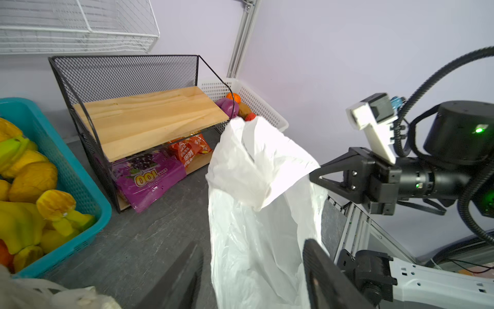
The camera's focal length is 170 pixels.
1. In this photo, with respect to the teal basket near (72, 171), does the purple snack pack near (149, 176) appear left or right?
right
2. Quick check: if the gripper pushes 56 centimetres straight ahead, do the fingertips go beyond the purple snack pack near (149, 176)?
yes
